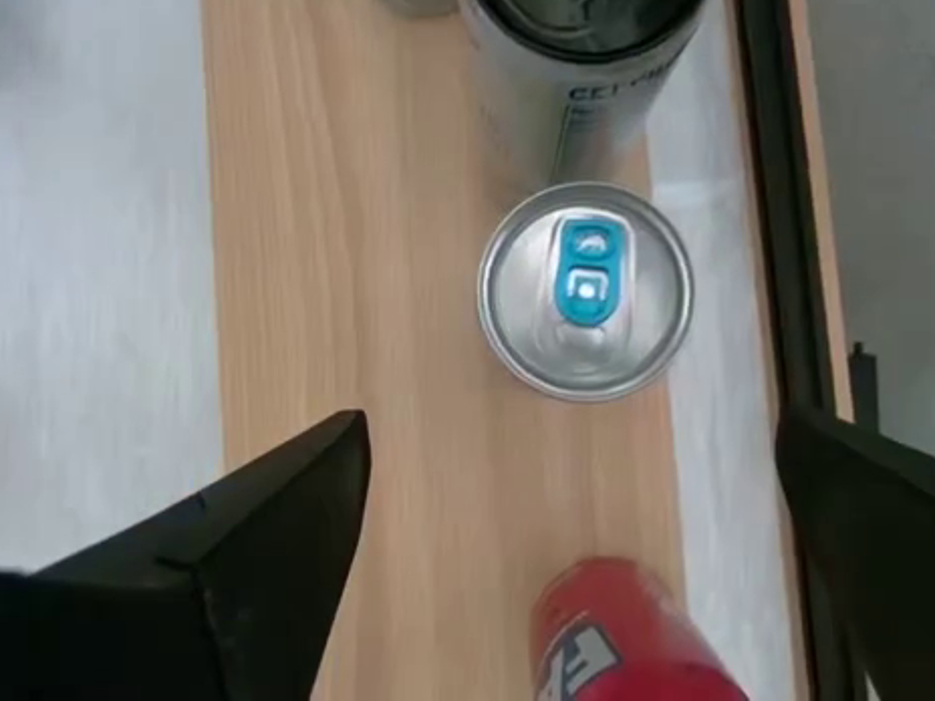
Viewing this photo on a small screen that starts at the top and scrolls down, which of the silver can seen at (585, 295) or the red can seen at (621, 649) comes into view first?
a) the silver can
b) the red can
a)
Poking the red can seen at (621, 649) so it moves toward the image's vertical centre line: left or right side?
a) right
b) left
a)
For the quickest grab of the red can seen at (621, 649), should the gripper parked at the right or left edge of the picture be used?
a) left
b) right
b)
